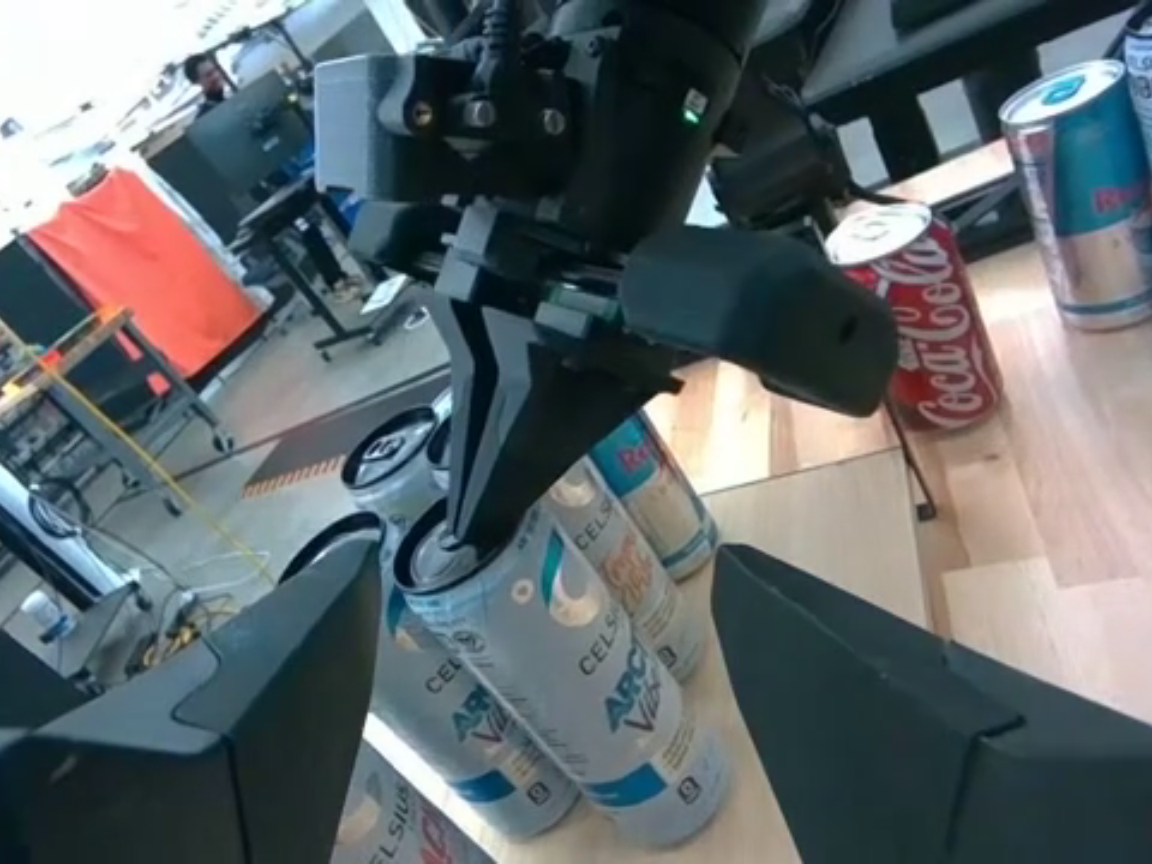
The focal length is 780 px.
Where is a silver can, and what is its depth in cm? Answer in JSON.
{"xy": [596, 524], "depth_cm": 31.5}
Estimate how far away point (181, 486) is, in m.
4.52
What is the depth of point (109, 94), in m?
4.70
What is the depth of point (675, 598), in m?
0.35
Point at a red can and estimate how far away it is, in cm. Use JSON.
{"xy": [894, 250], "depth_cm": 38.5}
